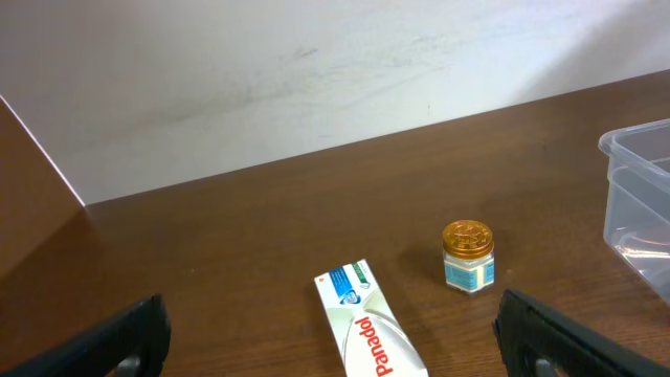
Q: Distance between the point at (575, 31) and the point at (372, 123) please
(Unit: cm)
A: 35.5cm
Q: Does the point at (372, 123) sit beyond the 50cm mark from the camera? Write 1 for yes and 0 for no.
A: 1
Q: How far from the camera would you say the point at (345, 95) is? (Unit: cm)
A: 59.3cm
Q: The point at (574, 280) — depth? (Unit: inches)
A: 11.0in
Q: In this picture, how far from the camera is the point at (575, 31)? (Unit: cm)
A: 54.2cm
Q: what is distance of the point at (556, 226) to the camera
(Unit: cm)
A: 33.4cm
